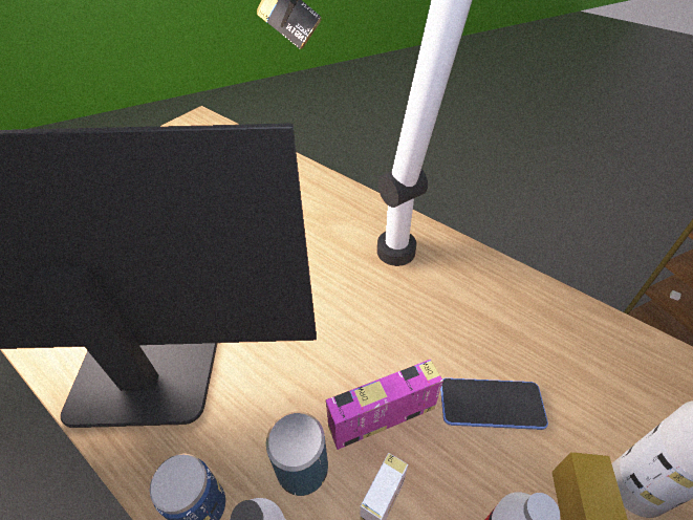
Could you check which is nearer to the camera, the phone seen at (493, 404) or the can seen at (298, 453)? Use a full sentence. Of the phone seen at (493, 404) and the can seen at (298, 453), nearest the camera position is the can.
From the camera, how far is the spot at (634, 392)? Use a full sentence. The distance between the lens and the spot at (634, 392) is 71.4 cm.
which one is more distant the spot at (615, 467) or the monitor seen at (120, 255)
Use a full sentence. Comparing the monitor seen at (120, 255) and the spot at (615, 467), the more distant object is the spot at (615, 467).
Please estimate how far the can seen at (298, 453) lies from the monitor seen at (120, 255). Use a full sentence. Going straight from the can seen at (298, 453) to the monitor seen at (120, 255) covers 32.0 cm.
